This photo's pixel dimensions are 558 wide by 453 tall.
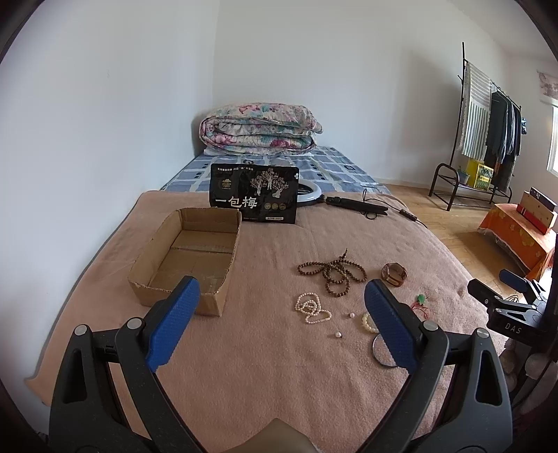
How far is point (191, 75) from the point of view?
949 mm

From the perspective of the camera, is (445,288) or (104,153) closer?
(445,288)

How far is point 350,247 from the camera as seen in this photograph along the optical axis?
49.8cm

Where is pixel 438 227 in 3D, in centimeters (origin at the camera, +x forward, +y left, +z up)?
(128.0, -118.4, -5.6)

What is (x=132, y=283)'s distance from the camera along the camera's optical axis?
0.904 feet

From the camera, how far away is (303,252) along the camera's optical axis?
0.477 m

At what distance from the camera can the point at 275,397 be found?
8.12 inches

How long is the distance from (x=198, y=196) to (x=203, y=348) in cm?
53.1

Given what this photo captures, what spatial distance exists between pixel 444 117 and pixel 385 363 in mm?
2468

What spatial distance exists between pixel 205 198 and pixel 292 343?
54.4 cm

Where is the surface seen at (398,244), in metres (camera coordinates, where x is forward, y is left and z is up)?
(0.518, -0.323, -0.068)

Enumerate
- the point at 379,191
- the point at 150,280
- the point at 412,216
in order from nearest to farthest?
the point at 150,280
the point at 412,216
the point at 379,191

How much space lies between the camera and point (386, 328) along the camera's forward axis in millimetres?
82

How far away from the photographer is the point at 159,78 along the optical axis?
2.027ft

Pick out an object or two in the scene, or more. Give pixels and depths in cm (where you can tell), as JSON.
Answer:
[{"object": "limp pearl strand", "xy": [311, 307]}, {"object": "bed", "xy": [265, 362], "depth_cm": 25.3}, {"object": "empty cardboard box", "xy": [185, 258], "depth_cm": 42.3}]

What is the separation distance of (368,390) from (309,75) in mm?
1863

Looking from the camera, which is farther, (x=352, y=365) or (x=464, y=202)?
(x=464, y=202)

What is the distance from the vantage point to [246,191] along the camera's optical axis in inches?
21.97
